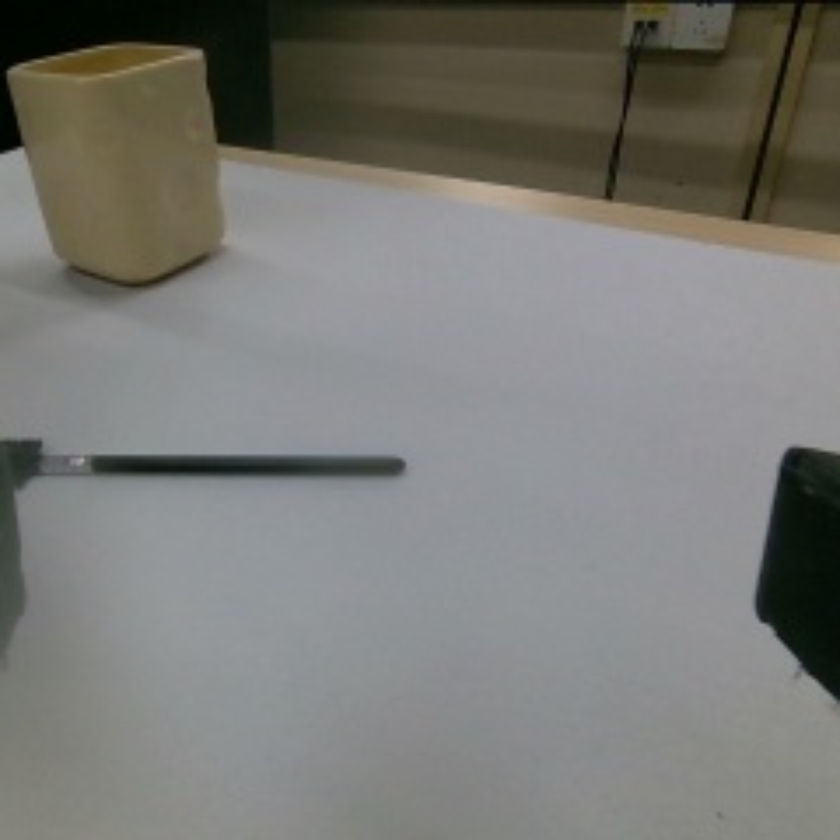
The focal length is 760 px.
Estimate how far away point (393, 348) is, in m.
0.344
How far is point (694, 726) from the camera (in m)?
0.183
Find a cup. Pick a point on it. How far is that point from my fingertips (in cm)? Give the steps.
Where the fingertips would meet: at (377, 477), depth ~ 11.2 cm
Cup: at (117, 162), depth ~ 37.6 cm
Forward = object depth - fingertip depth = 37.6 - 11.2 = 26.4 cm
Right of the fingertips ~ -10.8 cm
Down from the fingertips ~ -13.7 cm
Distance = sqrt(forward**2 + right**2 + down**2) = sqrt(26.4**2 + (-10.8)**2 + (-13.7)**2) = 31.6 cm
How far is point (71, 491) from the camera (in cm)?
27.5
